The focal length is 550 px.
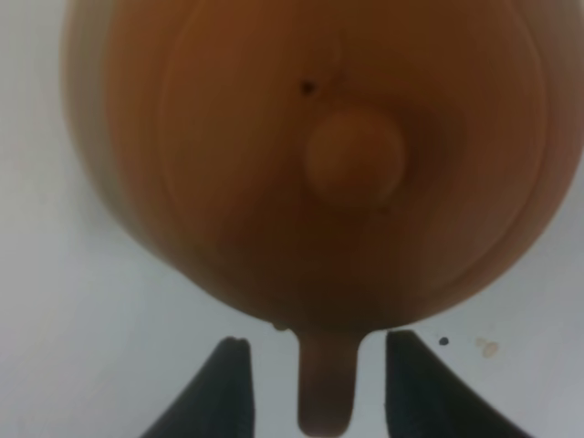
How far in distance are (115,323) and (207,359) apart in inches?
1.14

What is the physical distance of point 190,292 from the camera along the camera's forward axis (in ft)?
0.523

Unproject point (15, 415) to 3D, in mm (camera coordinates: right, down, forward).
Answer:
(-83, 58, 168)

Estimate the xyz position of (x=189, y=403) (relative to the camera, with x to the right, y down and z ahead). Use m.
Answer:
(-0.016, 0.029, 0.090)

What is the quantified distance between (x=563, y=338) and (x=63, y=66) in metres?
0.161

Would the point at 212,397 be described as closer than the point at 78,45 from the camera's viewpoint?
Yes

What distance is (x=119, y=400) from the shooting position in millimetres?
168

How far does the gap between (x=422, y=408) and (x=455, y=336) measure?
8.6cm

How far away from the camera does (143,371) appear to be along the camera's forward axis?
165 mm

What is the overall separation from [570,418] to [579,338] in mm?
29

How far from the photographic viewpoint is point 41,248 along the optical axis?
153 millimetres

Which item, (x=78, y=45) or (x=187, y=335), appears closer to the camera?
(x=78, y=45)

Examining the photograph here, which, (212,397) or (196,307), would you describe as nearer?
(212,397)

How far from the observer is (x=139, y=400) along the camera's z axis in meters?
0.168

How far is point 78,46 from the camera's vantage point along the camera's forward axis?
137 millimetres

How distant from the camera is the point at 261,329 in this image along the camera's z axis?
0.163 metres

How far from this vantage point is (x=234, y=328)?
0.534 feet
